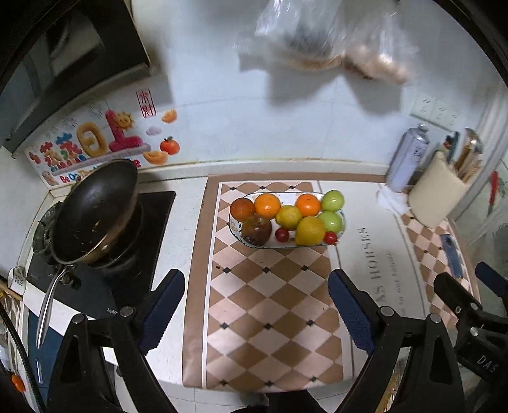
The width of the dark red apple is 63mm.
The camera is separated from the tilted black pan by 421mm.
